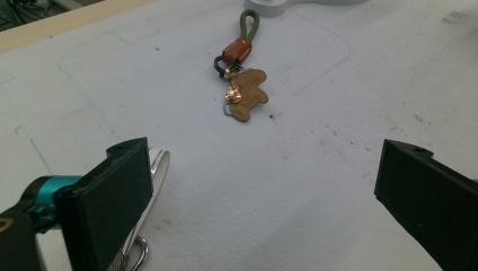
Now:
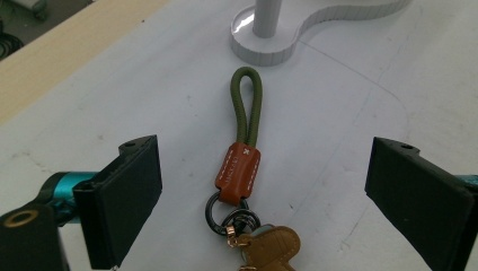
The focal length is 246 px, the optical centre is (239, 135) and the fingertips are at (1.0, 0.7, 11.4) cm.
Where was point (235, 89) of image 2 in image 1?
[242, 19]
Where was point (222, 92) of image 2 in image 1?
[234, 23]
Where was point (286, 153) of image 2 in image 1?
[268, 52]
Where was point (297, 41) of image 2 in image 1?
[287, 7]
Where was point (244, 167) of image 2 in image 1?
[241, 47]
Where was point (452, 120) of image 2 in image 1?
[379, 54]
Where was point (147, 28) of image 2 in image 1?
out of view
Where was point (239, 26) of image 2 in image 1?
out of view
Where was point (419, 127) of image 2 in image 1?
[356, 54]
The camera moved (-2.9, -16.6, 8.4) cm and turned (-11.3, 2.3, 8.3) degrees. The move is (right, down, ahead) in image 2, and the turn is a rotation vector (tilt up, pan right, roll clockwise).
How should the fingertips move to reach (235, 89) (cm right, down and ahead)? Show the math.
Same point in image 1: (242, 19)
Lens distortion: small
With the camera's turn undone = (242, 19) rotated by (11.3, -2.3, -8.3) degrees = (209, -46)
Shift in y = -46 - 89 = -135 px
Pixels from centre = -46 - 135 = -181 px
Depth = (focal length * move down - pixels from centre * move ahead) / shift = (246 * (-16.6) - (-181) * 8.4) / (-135) = (-4083.6 - (-1520.4)) / (-135) = -2563.2 / (-135) = 19.0 cm
Right of the camera = (x - centre x) * depth / focal length = (235 - 239) * 19.0 / 246 = -0.3 cm
Down from the camera = (y - centre y) * depth / focal length = (89 - 135) * 19.0 / 246 = -3.6 cm
Offset = (right, down, depth) - fingertips = (-0.3, -3.6, 19.0) - (1.0, 0.7, 11.4) = (-1.3, -4.3, 7.6) cm
Between the fingers? no
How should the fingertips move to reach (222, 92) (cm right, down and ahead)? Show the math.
Same point in image 1: (234, 23)
Lens distortion: small
With the camera's turn undone = (234, 23) rotated by (11.3, -2.3, -8.3) degrees = (201, -40)
Shift in y = -40 - 92 = -132 px
Pixels from centre = -40 - 135 = -175 px
Depth = (focal length * move down - pixels from centre * move ahead) / shift = (246 * (-16.6) - (-175) * 8.4) / (-132) = (-4083.6 - (-1470)) / (-132) = -2613.6 / (-132) = 19.8 cm
Right of the camera = (x - centre x) * depth / focal length = (222 - 239) * 19.8 / 246 = -1.4 cm
Down from the camera = (y - centre y) * depth / focal length = (92 - 135) * 19.8 / 246 = -3.5 cm
Offset = (right, down, depth) - fingertips = (-1.4, -3.5, 19.8) - (1.0, 0.7, 11.4) = (-2.4, -4.2, 8.4) cm
Between the fingers? no
